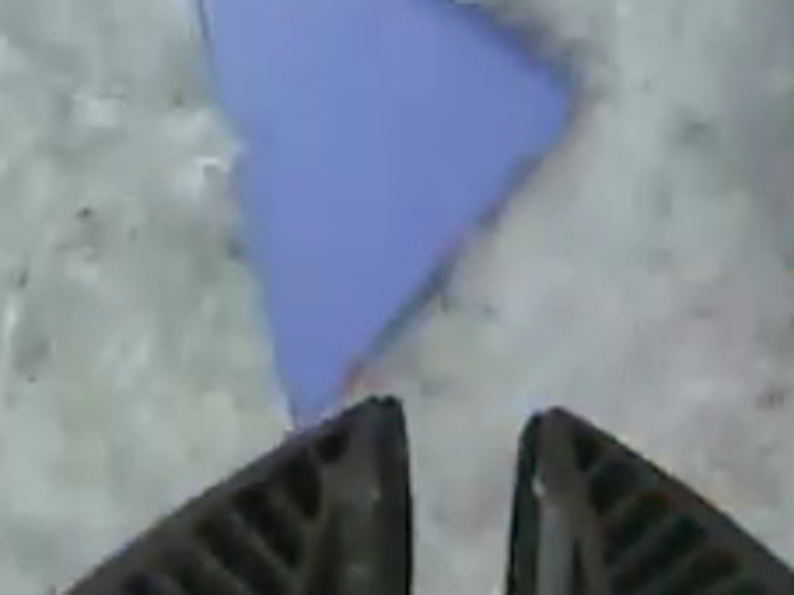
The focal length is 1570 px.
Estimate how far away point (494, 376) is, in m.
0.177
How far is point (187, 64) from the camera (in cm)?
16.1
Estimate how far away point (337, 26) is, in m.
0.154
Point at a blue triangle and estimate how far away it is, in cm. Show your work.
Pixel: (390, 110)
Edges: (225, 111), (526, 49)
Size in the image = √((526 − 225)² + (111 − 49)²) = 307 px
Real size ≈ 3.2 cm
Distance from the camera = focal length × real size / size in the image = 1570 × 3.2 / 307 = 16.4 cm
